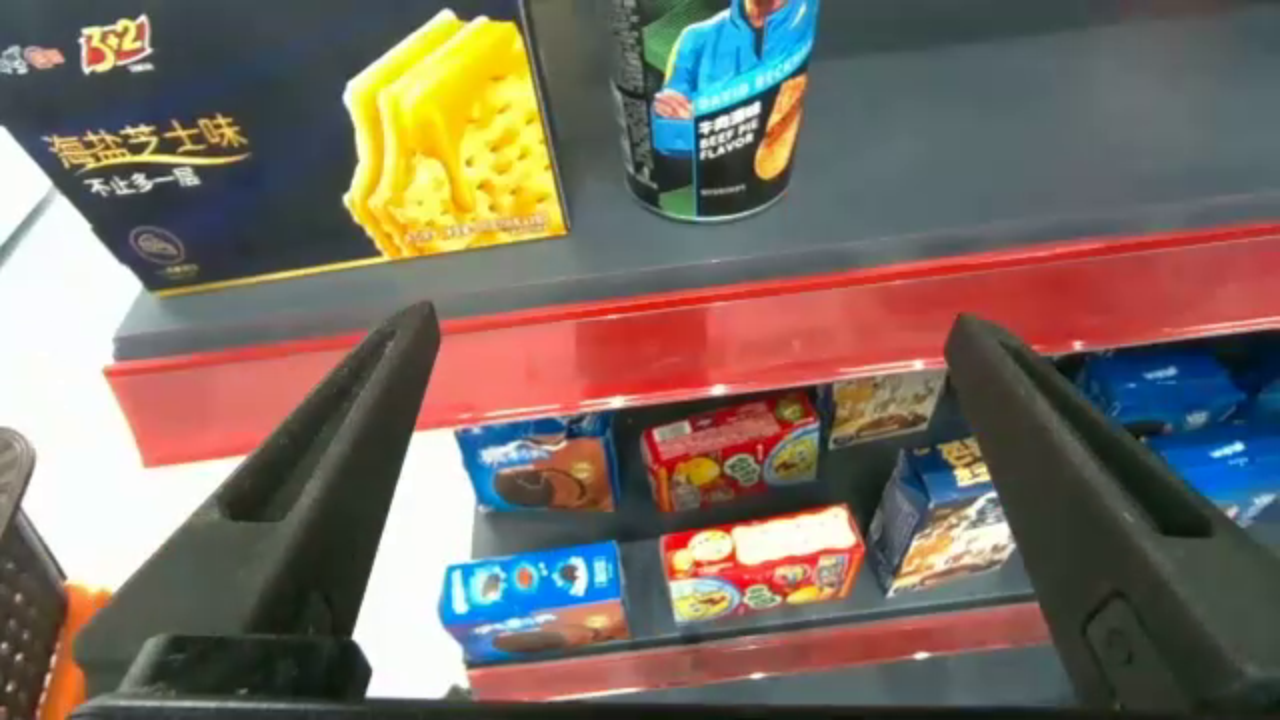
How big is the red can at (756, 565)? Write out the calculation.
True size ≈ 16.0 cm
Endpoints: (668, 581), (863, 547)
Apparent size = √((863 − 668)² + (581 − 547)²) = 198 px
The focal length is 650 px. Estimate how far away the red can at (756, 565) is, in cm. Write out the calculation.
Depth = focal length × true size / apparent size = 650 × 16.0 / 198 = 52.5 cm
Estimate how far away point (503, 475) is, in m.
0.635
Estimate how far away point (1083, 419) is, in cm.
9.4
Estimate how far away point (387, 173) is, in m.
0.244
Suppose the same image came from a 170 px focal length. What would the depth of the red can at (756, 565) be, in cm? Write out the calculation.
Depth = focal length × true size / apparent size = 170 × 16.0 / 198 = 13.7 cm
